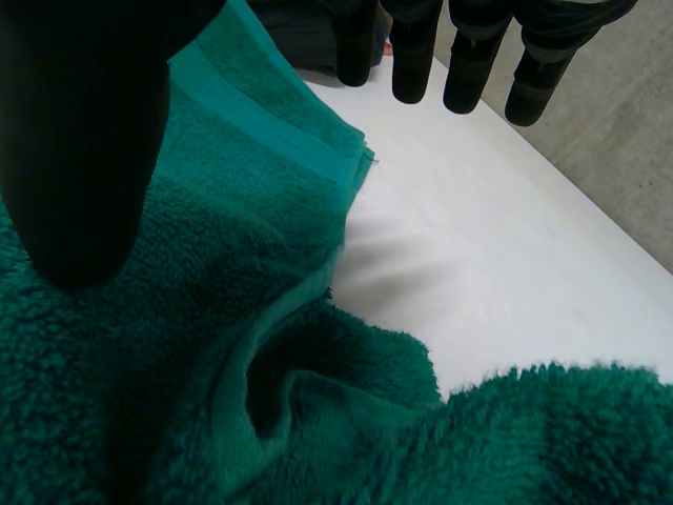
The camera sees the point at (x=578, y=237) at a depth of 45 cm.
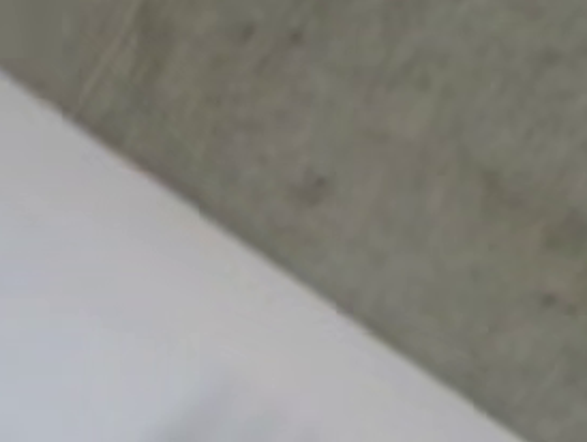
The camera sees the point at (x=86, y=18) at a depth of 71 cm.
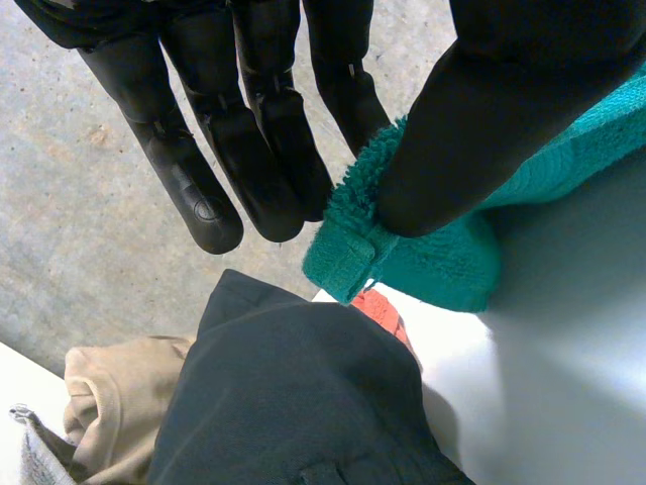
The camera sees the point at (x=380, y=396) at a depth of 18 cm.
